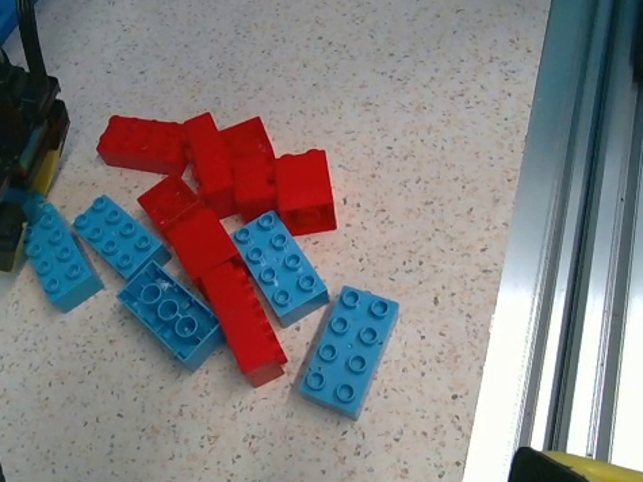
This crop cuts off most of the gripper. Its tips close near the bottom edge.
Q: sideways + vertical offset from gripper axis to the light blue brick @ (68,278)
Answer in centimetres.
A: left 11.9 centimetres, down 7.5 centimetres
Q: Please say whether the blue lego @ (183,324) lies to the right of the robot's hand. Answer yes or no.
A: no
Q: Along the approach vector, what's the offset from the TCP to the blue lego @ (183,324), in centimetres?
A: 19.0 centimetres
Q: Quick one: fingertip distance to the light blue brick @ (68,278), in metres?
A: 0.269 metres
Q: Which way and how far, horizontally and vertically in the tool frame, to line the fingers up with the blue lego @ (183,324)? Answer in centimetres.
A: left 4.1 centimetres, down 8.5 centimetres
